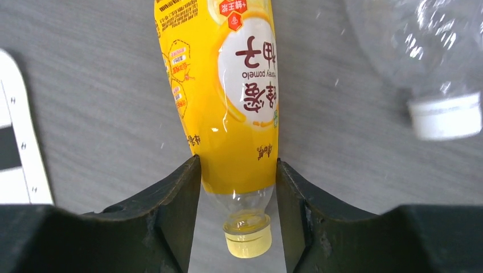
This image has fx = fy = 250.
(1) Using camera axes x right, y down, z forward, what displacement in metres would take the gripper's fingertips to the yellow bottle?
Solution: (-0.010, -0.069, -0.028)
